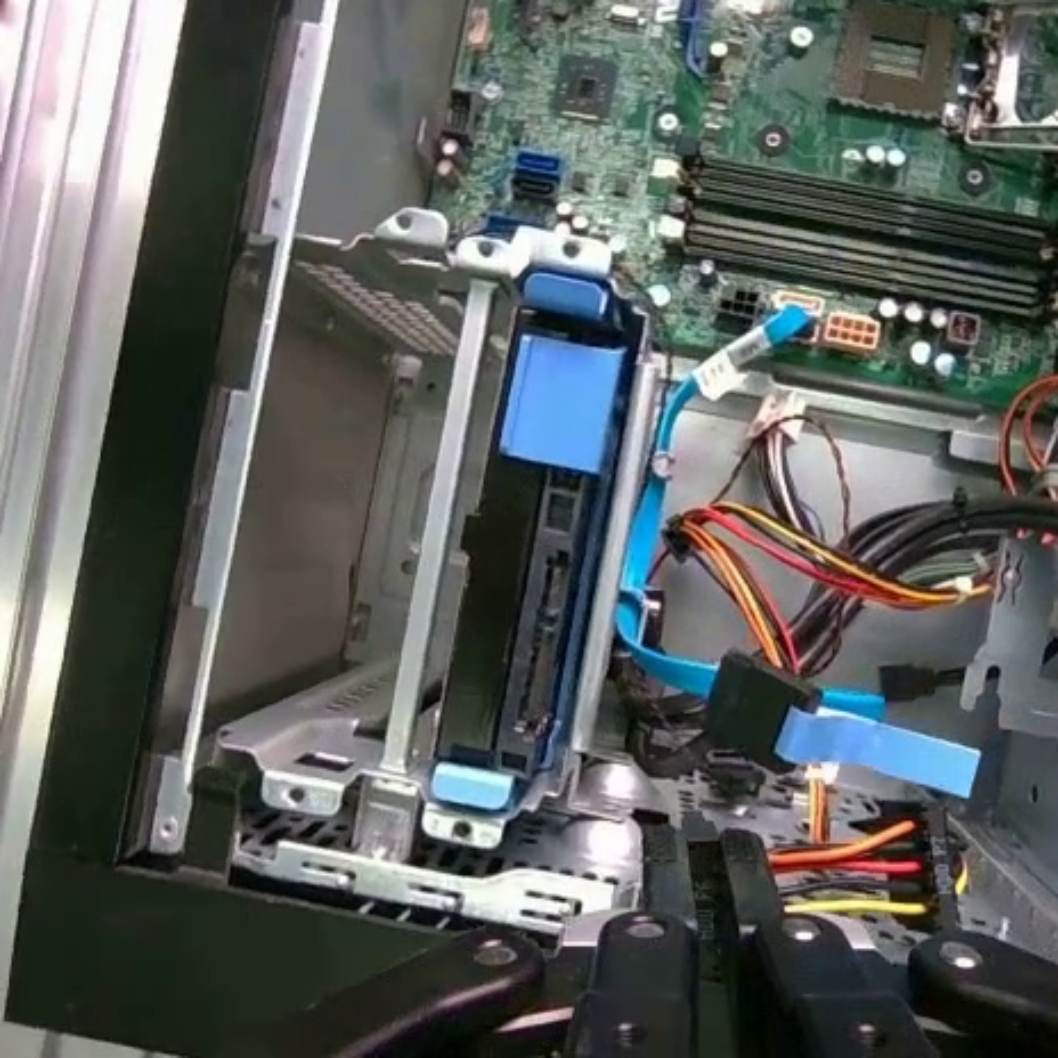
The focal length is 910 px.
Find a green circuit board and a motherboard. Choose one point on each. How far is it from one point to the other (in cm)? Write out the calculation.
Green circuit board: at (573, 71), depth ≈ 33.1 cm
Motherboard: at (746, 124), depth ≈ 33.1 cm
Gap across the image ≈ 6.7 cm
Depth gap = 33.1 - 33.1 = 0.0 cm
Straight-line distance = sqrt(gap across the image^2 + depth gap^2) = sqrt(6.7^2 + 0.0^2) = 6.7 cm
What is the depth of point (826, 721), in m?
0.135
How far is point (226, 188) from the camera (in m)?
0.176
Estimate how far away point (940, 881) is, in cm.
16.6
